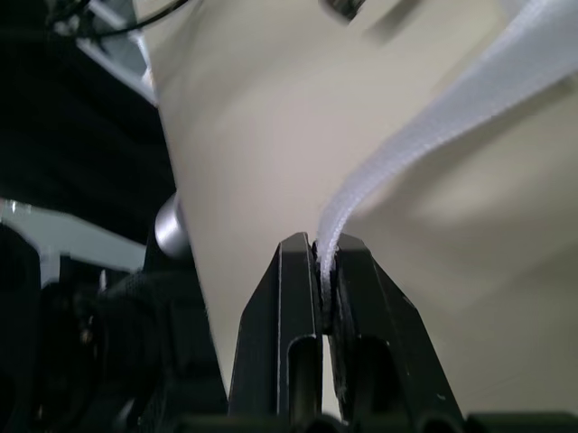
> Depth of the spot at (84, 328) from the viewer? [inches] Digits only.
7.9
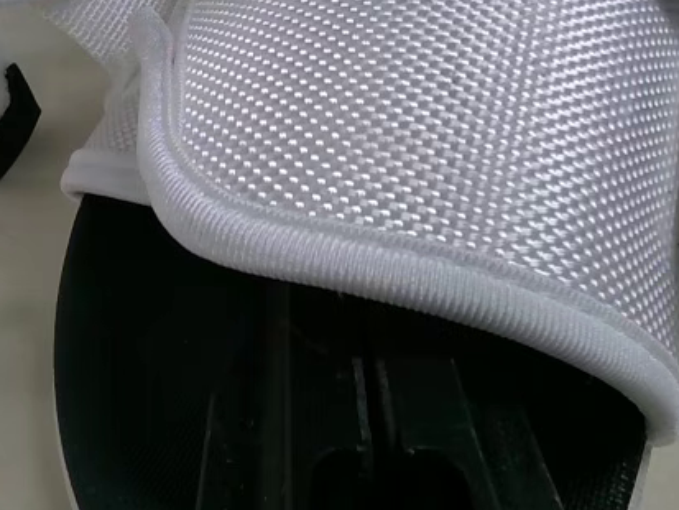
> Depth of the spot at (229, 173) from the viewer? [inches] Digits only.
2.6
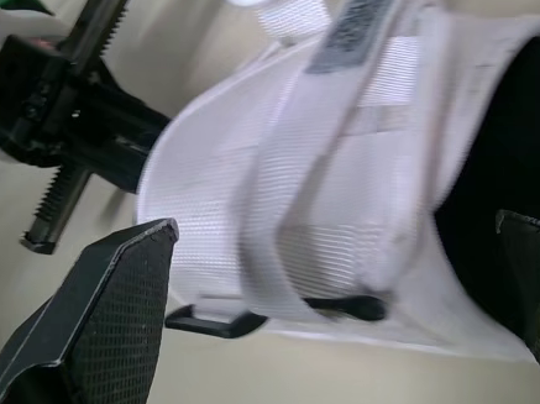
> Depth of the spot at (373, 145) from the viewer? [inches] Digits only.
4.0
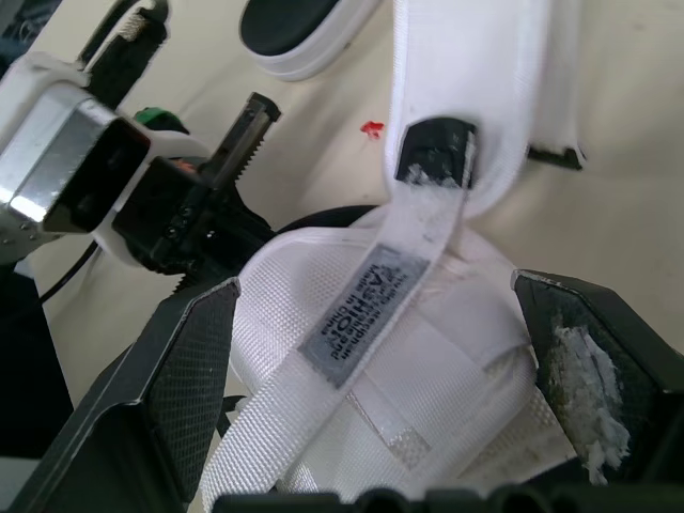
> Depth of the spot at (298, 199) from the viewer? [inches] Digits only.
8.4
